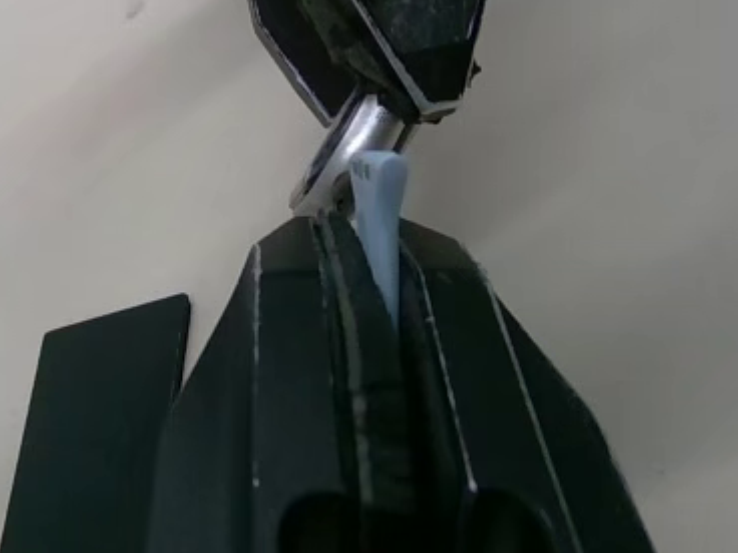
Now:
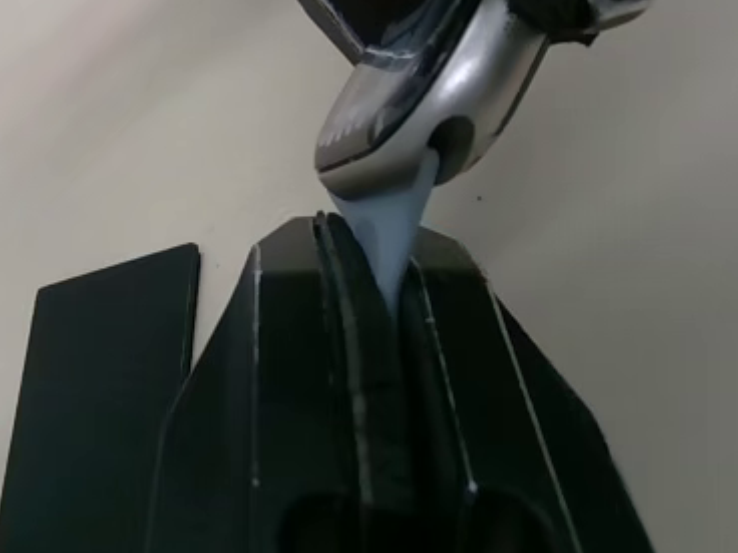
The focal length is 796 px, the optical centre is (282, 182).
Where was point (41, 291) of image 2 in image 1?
[47, 335]
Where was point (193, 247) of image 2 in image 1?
[184, 297]
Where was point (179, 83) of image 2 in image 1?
[177, 148]
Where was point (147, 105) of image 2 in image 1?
[148, 167]
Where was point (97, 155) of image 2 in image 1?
[102, 211]
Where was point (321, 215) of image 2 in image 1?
on the gripper
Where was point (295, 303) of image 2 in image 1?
on the gripper
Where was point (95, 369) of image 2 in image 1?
[93, 406]
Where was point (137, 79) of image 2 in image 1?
[140, 143]
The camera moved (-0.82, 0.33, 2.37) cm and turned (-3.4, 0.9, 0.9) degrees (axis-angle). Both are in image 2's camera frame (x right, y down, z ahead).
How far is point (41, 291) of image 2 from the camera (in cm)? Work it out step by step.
In image 1: (47, 335)
Lens distortion: small
Without the rotation = (47, 335) rotated by (3.4, -0.9, -0.9) degrees = (38, 291)
Parallax in x = 38 − 41 = -3 px, too small to triangulate
Estimated depth ≈ 22.2 cm
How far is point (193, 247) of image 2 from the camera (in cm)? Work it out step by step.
In image 1: (184, 297)
Lens distortion: small
Without the rotation = (184, 297) rotated by (3.4, -0.9, -0.9) degrees = (173, 251)
Parallax in x = 173 − 193 = -20 px
Pixels from centre = 173 − 282 = -109 px
Depth = (focal length × move right − pixels from centre × move ahead) / parallax = (796 × (-0.82) − (-109) × 2.37) / (-20) = (-652.72 − (-258.33)) / (-20) = -394.39 / (-20) = 19.7 cm
